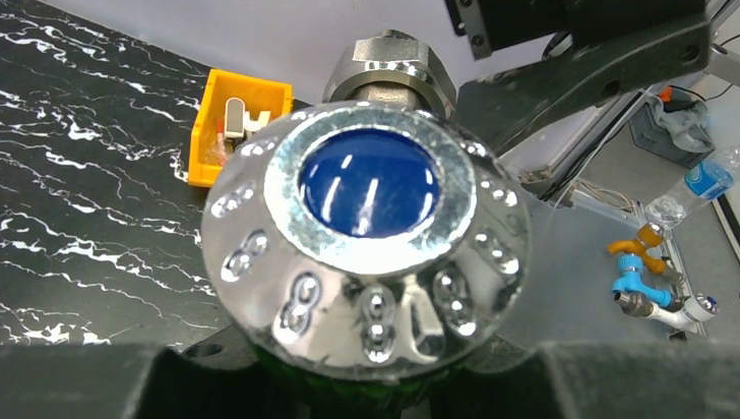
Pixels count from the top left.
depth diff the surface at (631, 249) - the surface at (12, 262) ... 284 millimeters
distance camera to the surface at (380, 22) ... 686 millimeters
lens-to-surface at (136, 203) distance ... 554 millimeters
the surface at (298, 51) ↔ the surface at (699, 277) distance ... 2223 millimeters
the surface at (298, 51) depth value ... 748 millimeters
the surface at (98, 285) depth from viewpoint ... 479 millimeters
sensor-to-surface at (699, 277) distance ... 2065 millimeters
